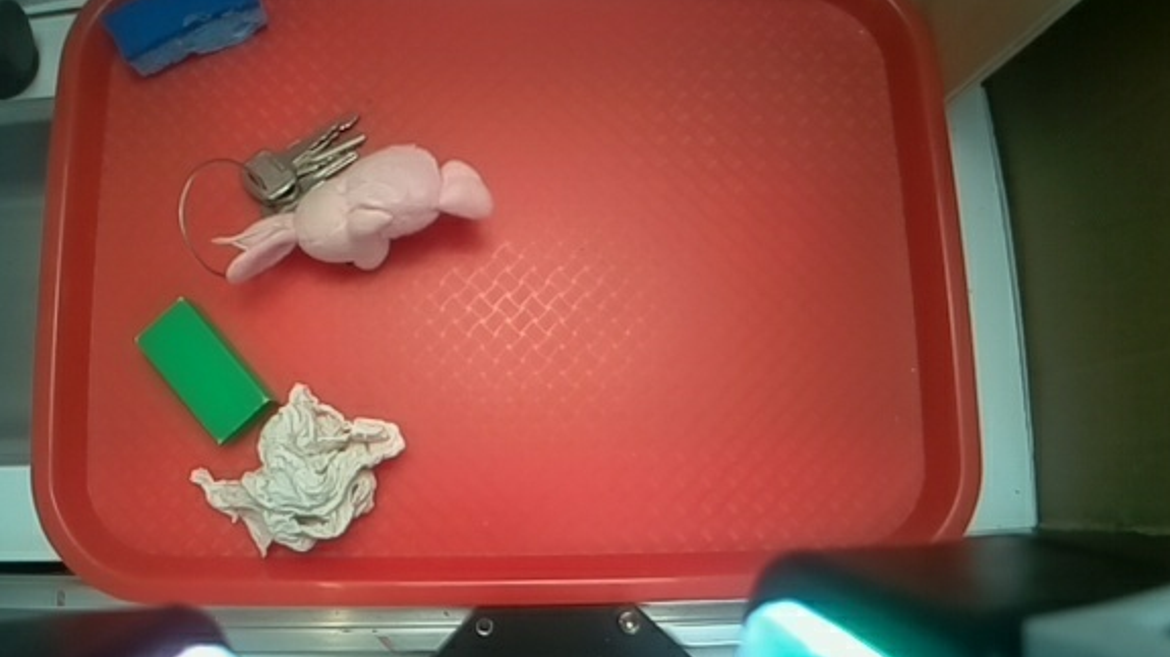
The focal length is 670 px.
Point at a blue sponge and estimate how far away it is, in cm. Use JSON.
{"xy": [188, 13], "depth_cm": 29.9}
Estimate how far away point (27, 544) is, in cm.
30.0
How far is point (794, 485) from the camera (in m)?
0.301
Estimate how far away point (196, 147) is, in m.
0.311
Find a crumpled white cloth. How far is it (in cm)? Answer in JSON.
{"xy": [304, 470], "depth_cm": 28.4}
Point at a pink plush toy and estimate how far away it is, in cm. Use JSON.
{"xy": [365, 210], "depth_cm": 28.0}
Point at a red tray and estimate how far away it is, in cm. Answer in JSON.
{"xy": [741, 222], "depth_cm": 31.2}
